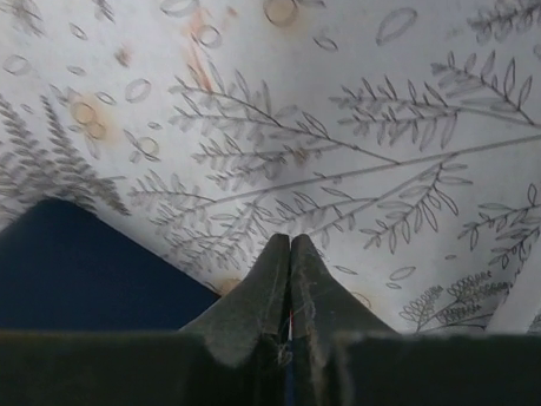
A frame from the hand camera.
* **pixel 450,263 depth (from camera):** 5.9 inches
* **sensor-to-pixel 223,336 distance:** 3.0 inches
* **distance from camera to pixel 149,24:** 5.6 inches
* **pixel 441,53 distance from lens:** 4.7 inches
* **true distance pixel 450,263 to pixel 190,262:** 3.6 inches
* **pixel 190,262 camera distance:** 7.4 inches
